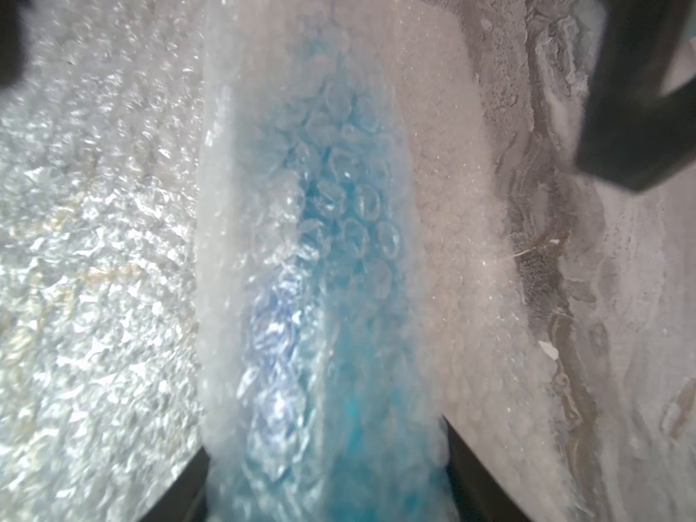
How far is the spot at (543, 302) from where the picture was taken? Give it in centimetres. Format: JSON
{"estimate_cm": 16.8}
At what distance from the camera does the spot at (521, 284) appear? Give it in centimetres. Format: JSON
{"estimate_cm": 16.7}
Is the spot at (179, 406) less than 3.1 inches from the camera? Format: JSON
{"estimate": false}
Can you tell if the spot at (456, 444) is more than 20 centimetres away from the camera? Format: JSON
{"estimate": false}
